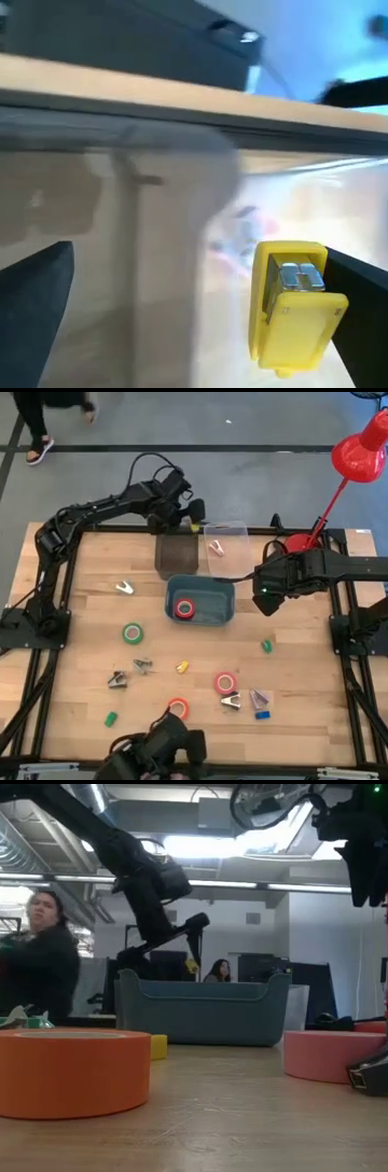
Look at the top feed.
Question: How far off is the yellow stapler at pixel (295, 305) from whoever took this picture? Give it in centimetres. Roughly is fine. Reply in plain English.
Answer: In this image, the depth of the yellow stapler at pixel (295, 305) is roughly 9 cm.

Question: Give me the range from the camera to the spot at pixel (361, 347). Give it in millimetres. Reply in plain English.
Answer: The spot at pixel (361, 347) lies at roughly 86 mm from the camera.

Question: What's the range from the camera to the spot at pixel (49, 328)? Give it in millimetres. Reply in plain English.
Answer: The spot at pixel (49, 328) is at a depth of 86 mm.

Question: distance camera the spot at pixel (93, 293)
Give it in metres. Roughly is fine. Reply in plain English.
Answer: Along the camera's viewing axis, the spot at pixel (93, 293) is 0.20 m out.

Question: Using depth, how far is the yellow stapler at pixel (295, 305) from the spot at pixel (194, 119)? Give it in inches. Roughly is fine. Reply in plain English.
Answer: From the yellow stapler at pixel (295, 305) to the spot at pixel (194, 119) it is 6 in.

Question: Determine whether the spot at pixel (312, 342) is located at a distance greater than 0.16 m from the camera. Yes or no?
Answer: No.

